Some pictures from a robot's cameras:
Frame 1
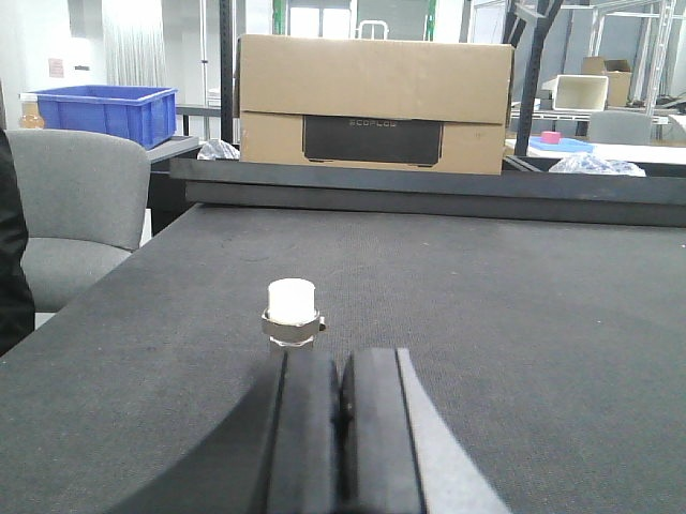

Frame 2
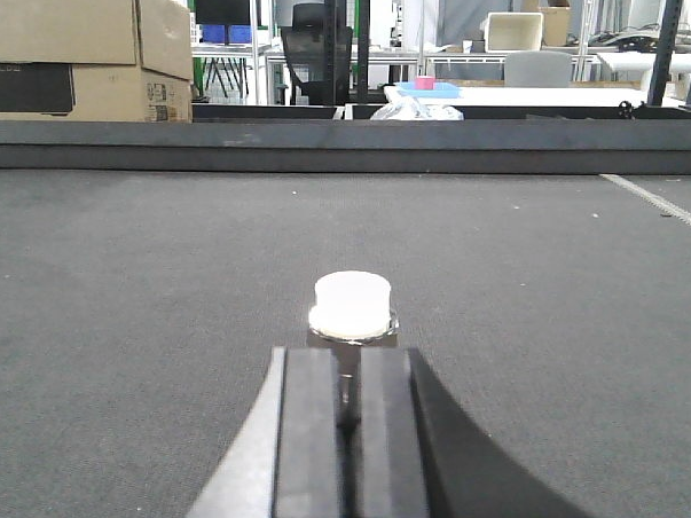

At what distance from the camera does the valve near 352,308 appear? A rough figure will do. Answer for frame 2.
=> 31 cm
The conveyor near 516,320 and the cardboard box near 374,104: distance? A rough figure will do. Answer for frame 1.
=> 48 cm
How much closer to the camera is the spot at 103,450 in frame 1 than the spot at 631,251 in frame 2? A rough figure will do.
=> 26 cm
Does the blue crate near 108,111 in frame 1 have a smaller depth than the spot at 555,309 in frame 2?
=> no
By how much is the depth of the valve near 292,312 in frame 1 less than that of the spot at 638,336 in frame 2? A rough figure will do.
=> 6 cm
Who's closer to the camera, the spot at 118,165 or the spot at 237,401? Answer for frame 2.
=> the spot at 237,401
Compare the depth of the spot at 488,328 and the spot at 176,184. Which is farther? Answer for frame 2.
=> the spot at 176,184
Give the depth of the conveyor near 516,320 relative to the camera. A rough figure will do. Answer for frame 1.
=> 53 cm
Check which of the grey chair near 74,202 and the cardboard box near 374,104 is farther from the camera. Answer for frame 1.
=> the grey chair
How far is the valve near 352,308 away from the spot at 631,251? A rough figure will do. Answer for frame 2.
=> 40 cm
